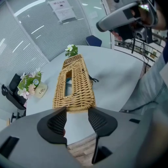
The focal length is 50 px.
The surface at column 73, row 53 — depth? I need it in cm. I'd estimate 32.4 centimetres.
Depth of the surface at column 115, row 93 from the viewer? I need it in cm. The surface at column 115, row 93 sits about 19.0 centimetres away.
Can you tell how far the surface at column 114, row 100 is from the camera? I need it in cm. Its depth is about 17.8 centimetres.
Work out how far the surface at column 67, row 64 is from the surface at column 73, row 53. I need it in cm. Roughly 12.5 centimetres in a straight line.
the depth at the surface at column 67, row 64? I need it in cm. 26.6 centimetres or so.
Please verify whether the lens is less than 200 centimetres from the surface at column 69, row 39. Yes
